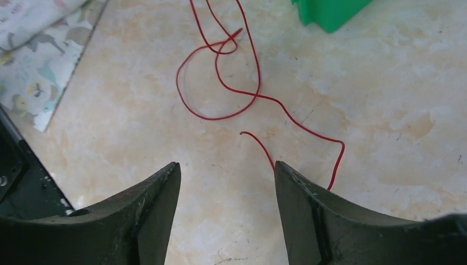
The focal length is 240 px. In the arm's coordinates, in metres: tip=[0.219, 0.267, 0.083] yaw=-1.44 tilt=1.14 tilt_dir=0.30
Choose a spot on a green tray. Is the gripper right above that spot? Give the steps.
Green tray: pixel (330, 12)
Going straight down, the gripper lands at: (254, 174)
Error right in the image ≈ 0.072 m
Error up in the image ≈ 0.121 m
Image right, in the arm's axes = (cos(yaw), sin(yaw)) = (cos(-1.44), sin(-1.44)) = (0.130, -0.991)
Image up, in the arm's axes = (-sin(yaw), cos(yaw)) = (0.991, 0.130)
Move = error right · image right + error up · image up = 0.072 · (0.130, -0.991) + 0.121 · (0.991, 0.130) = (0.129, -0.056) m
Target = tip + move = (0.219, 0.267) + (0.129, -0.056) = (0.348, 0.211) m
Distance to move = √(0.129² + (-0.056)²) = 0.141 m
Lined up (within 0.02 m)? 0.141 ≥ 0.02, so no
